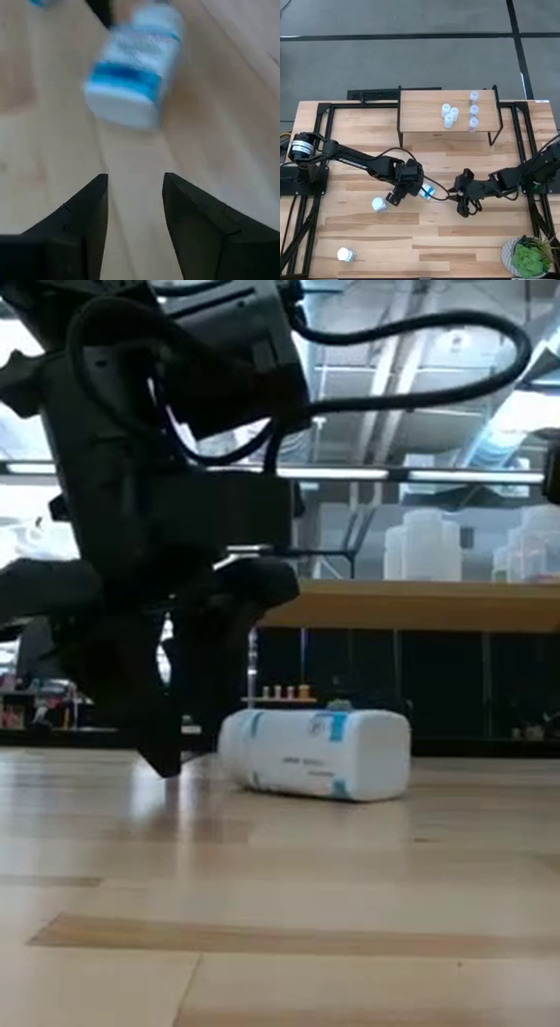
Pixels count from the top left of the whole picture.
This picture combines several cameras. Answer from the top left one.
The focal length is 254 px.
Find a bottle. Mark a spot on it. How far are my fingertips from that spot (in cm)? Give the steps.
Where the fingertips would meet: pixel (138, 185), depth ≈ 10.9 cm
Bottle: pixel (135, 66), depth ≈ 15.3 cm
Forward = object depth - fingertip depth = 15.3 - 10.9 = 4.4 cm
Right of the fingertips ≈ 0.2 cm
Down from the fingertips ≈ -6.4 cm
Distance = √(forward² + right² + down²) = √(4.4² + 0.2² + (-6.4)²) = 7.8 cm
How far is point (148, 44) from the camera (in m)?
0.158
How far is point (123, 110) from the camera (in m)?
0.162
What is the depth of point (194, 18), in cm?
21.6
